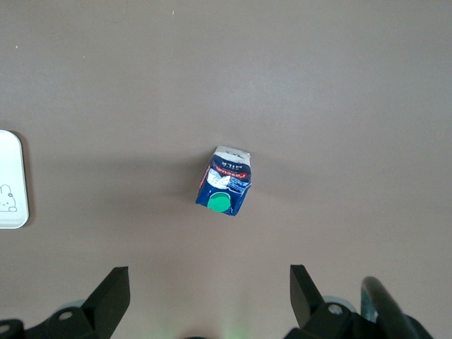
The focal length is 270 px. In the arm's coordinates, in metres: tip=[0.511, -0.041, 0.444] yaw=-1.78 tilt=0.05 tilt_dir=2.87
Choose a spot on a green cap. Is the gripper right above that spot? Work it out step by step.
Green cap: pixel (219, 203)
Going straight down, the gripper lands at: (219, 183)
Gap right in the picture ≈ -0.001 m
Gap up in the picture ≈ -0.031 m
Picture right, in the arm's axes = (cos(yaw), sin(yaw)) = (cos(-1.78), sin(-1.78)) = (-0.208, -0.978)
Picture up, in the arm's axes = (-sin(yaw), cos(yaw)) = (0.978, -0.208)
Move = gap right * picture right + gap up * picture up = -0.001 * (-0.208, -0.978) + (-0.031) * (0.978, -0.208) = (-0.030, 0.007) m
New position = tip + move = (0.511, -0.041) + (-0.030, 0.007) = (0.481, -0.034) m
Distance to move = sqrt((-0.030)^2 + 0.007^2) = 0.031 m
Lined up (within 0.02 m)? 0.031 >= 0.02, so no
